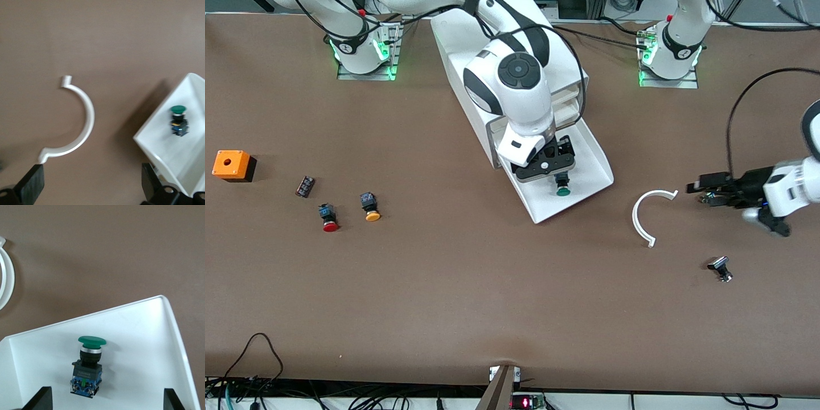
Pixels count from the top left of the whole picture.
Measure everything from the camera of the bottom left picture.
Operator: The drawer @ (145, 338) — left of the gripper or not? Write 1 for yes and 0 for no.
Robot: 0
Operator: Find the left/right offset of the button @ (89, 362) relative to the tips of the gripper. I need it in centimetres.
Robot: Left 3.4 centimeters.
Operator: Guess how far the drawer @ (145, 338) is from the lens. I need it in centimetres.
Robot: About 27.6 centimeters.
Operator: Along the direction of approach, how far does the button @ (89, 362) lie ahead of the tips (centimetres)?
Robot: About 10.1 centimeters.
